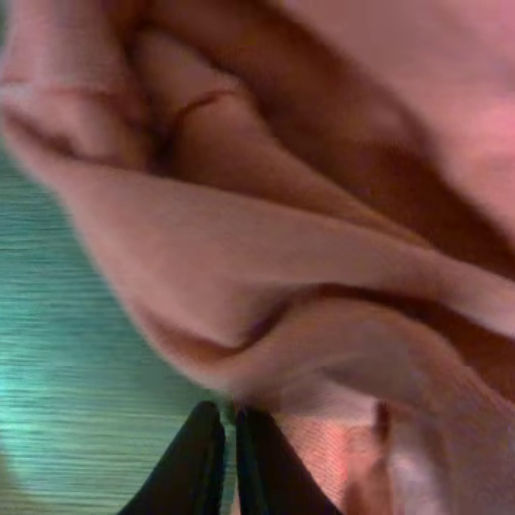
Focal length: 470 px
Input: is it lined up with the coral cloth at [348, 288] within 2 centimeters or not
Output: no
